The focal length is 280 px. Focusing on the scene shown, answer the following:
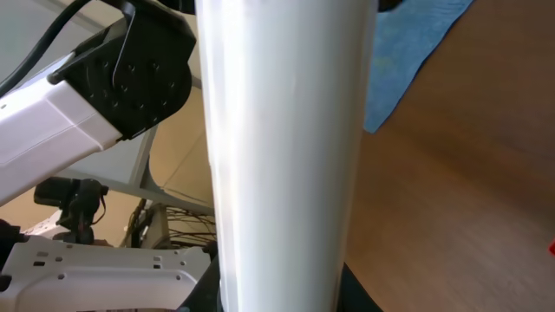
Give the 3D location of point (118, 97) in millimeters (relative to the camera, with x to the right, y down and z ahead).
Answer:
(-99, -38, 179)

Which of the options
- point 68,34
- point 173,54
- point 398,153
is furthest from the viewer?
point 68,34

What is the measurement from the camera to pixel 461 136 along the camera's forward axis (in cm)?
33.9

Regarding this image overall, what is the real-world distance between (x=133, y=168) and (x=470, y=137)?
4.478 ft

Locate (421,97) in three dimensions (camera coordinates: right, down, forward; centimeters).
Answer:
(20.4, -8.5, 39.7)

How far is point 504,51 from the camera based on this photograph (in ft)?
1.094

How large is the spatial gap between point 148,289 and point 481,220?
35.8 cm

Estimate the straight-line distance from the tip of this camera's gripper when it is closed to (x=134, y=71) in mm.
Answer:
142

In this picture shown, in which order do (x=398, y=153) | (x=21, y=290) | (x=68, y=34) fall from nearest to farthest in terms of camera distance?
(x=21, y=290), (x=398, y=153), (x=68, y=34)

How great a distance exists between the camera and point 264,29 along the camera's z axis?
4.3cm

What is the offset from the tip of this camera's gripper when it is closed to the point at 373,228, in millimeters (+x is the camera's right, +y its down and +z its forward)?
(134, 66, 290)

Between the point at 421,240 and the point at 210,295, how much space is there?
13.26 inches

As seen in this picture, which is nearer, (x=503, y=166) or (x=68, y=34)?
(x=503, y=166)

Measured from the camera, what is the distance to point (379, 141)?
42.9cm

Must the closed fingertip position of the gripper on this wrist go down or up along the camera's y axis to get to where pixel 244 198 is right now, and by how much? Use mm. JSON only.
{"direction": "up", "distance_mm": 23}

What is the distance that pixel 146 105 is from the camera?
185 millimetres

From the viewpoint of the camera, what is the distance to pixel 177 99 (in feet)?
0.618

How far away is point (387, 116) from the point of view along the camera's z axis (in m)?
0.430

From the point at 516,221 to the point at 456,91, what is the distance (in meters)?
0.171

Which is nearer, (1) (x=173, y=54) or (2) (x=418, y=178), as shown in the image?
(1) (x=173, y=54)

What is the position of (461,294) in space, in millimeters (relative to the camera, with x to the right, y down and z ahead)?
(191, 140, 289)

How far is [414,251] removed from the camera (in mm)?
339

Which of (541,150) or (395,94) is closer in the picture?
(541,150)

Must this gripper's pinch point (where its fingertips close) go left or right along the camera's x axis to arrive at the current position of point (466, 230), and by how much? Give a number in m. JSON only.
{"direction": "right", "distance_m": 0.206}

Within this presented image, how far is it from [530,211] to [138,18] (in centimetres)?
36.5

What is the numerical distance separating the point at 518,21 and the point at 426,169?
0.661ft

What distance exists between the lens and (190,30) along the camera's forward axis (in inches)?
7.04
